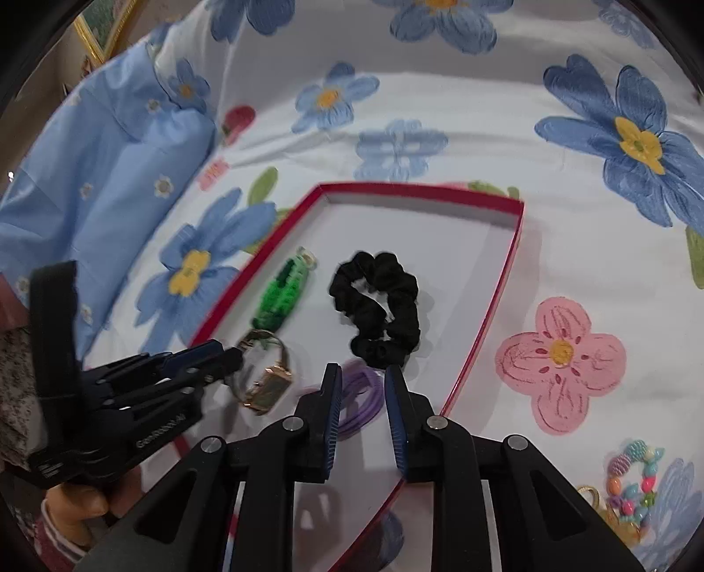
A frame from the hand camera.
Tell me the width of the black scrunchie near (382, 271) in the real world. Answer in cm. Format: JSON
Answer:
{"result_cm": 4.4}
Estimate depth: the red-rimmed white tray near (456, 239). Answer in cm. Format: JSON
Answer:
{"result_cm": 19.2}
